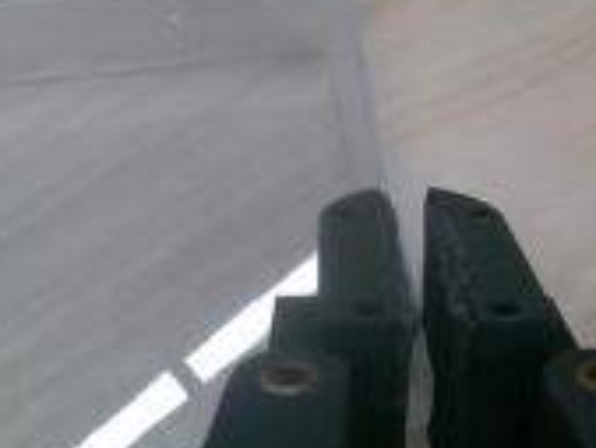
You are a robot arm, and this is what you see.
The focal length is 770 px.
> Guess how far the spot at pixel x=541, y=114 is from the lens.
a) 24.8 cm
b) 13.2 cm
b) 13.2 cm
> Please tell me the depth of the spot at pixel x=153, y=241 as seen from the camera.
a) 26.0 cm
b) 12.2 cm
b) 12.2 cm
> Please report the distance between the lens and the spot at pixel x=114, y=100.
a) 12.7 cm
b) 18.1 cm
c) 37.0 cm
d) 25.9 cm
a) 12.7 cm
> Tell me the distance from the viewpoint to the spot at pixel x=22, y=22.
a) 3.0 cm
b) 22.8 cm
c) 11.6 cm
d) 5.9 cm
c) 11.6 cm
> Guess how far the spot at pixel x=566, y=97 is from the lens.
a) 25.8 cm
b) 13.4 cm
b) 13.4 cm
> From the spot at pixel x=566, y=97, how far is the spot at pixel x=153, y=241?
a) 12.6 cm
b) 7.6 cm
c) 20.9 cm
b) 7.6 cm
> how far away is the spot at pixel x=114, y=100 from the spot at pixel x=276, y=262
a) 4.1 cm
b) 2.6 cm
c) 1.6 cm
d) 6.4 cm
a) 4.1 cm
